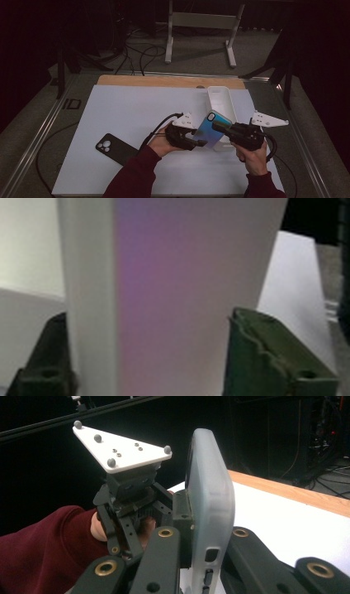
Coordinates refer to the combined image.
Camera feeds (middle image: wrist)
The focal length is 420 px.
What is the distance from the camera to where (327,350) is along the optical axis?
13.16 inches

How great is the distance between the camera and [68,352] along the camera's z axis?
84 mm

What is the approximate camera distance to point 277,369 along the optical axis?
7.9 centimetres

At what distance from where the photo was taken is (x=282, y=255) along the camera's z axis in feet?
1.358

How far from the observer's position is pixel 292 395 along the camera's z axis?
7.5 cm

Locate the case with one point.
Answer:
(176, 272)

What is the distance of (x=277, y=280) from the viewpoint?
1.260 feet
